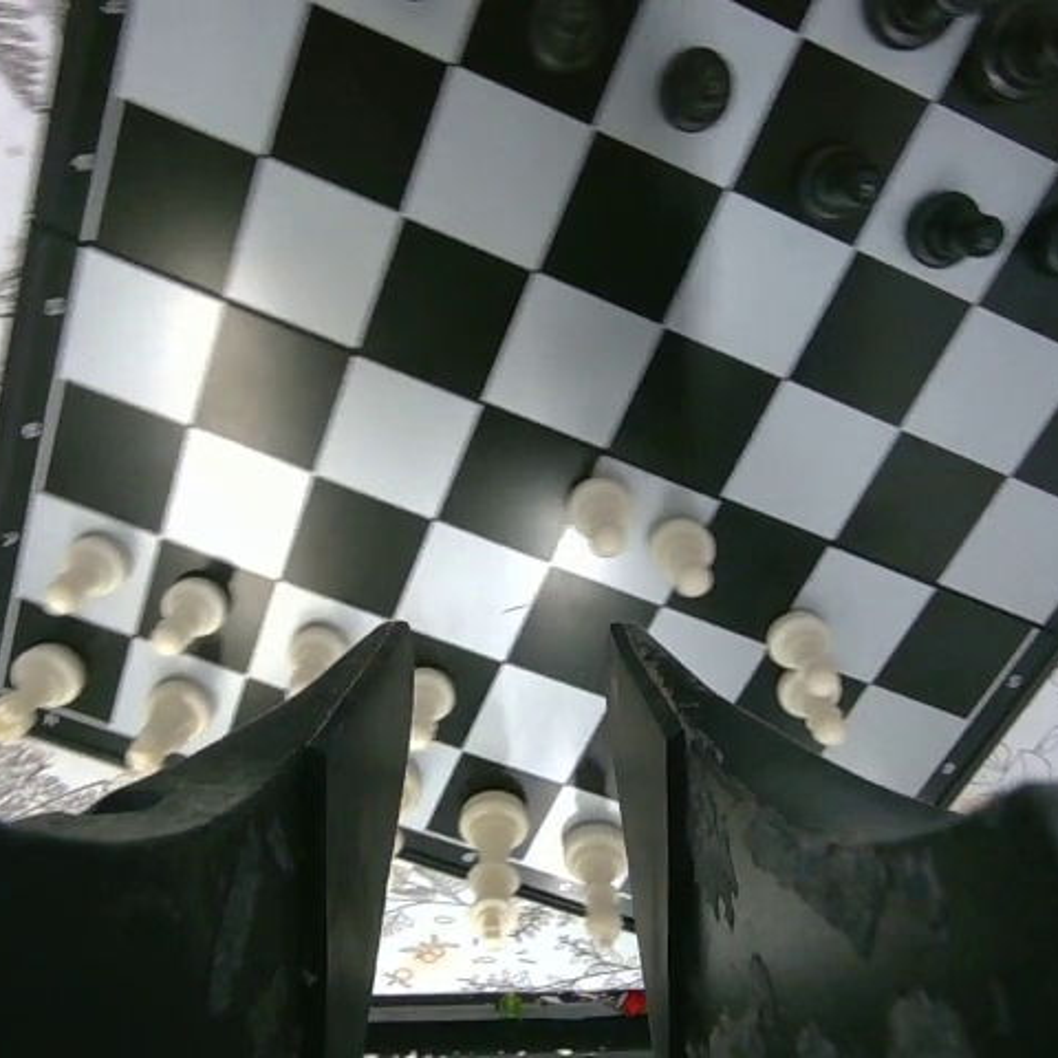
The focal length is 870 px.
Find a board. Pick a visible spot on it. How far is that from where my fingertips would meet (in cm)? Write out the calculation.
Where the fingertips would meet: pixel (503, 651), depth ≈ 14.9 cm
Board: pixel (549, 355), depth ≈ 19.9 cm
Ahead = object depth − fingertip depth = 19.9 − 14.9 = 5.0 cm
Right of the fingertips ≈ 1.0 cm
Down from the fingertips ≈ -6.1 cm
Distance = √(ahead² + right² + down²) = √(5.0² + 1.0² + (-6.1)²) = 8.0 cm
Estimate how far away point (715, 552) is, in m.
0.219
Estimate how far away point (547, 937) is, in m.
0.296
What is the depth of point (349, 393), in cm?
20.3
